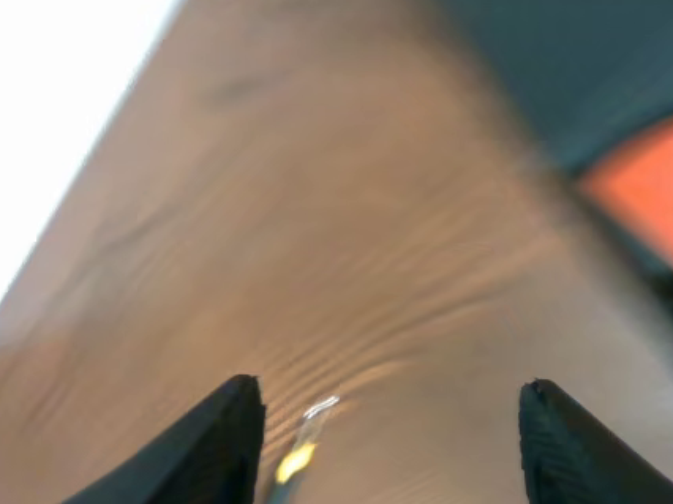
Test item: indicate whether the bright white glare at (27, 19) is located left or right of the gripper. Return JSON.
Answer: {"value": "left"}
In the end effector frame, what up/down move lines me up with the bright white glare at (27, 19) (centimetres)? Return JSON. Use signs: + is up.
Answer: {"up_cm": 4.2}
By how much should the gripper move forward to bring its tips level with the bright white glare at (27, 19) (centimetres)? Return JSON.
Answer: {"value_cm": 33.4}
